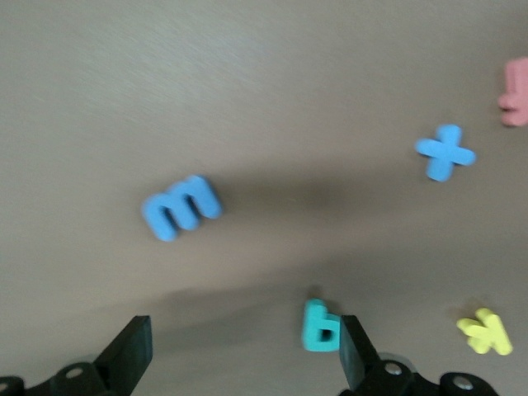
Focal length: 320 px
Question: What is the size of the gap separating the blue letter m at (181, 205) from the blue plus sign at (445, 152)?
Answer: roughly 0.109 meters

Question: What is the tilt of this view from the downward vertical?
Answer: roughly 12 deg

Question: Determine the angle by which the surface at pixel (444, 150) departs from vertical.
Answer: roughly 88 deg

